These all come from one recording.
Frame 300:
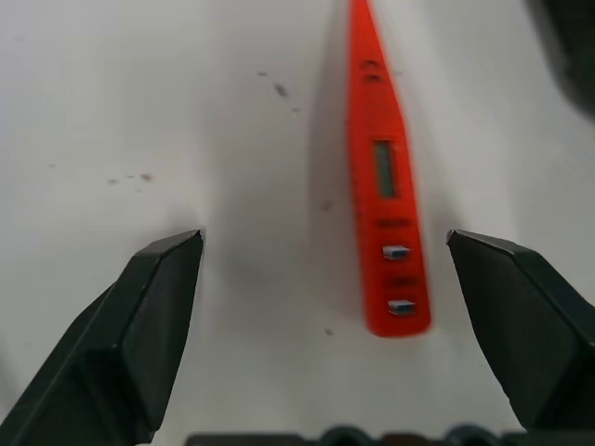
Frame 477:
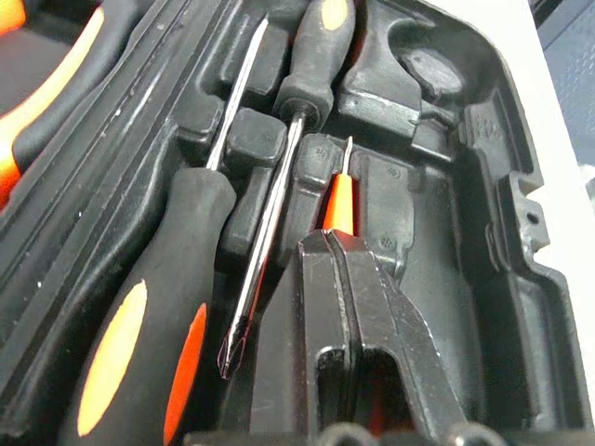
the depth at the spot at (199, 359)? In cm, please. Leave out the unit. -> 9.0
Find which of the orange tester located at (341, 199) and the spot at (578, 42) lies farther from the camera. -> spot at (578, 42)
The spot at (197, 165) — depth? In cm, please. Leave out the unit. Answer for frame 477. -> 11.7
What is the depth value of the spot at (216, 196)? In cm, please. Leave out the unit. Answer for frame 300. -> 10.4
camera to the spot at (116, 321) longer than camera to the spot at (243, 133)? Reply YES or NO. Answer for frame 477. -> NO.
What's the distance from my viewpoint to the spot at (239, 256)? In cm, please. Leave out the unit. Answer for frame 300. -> 10.3
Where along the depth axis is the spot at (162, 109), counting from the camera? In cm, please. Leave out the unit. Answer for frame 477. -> 10.8
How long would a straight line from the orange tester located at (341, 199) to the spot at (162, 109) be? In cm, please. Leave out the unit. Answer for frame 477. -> 6.0
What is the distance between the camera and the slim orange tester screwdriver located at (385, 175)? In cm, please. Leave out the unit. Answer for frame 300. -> 9.6
